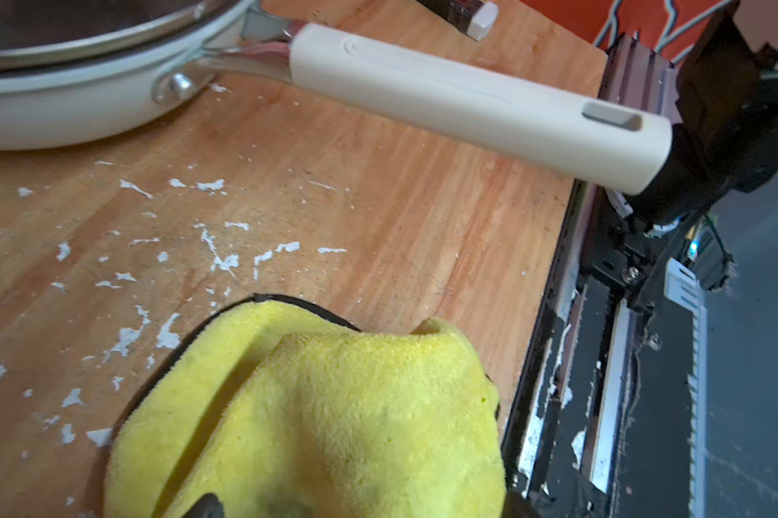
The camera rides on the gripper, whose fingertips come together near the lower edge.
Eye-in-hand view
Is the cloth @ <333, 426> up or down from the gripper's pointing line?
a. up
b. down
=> b.
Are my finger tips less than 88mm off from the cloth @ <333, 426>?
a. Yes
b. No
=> a.
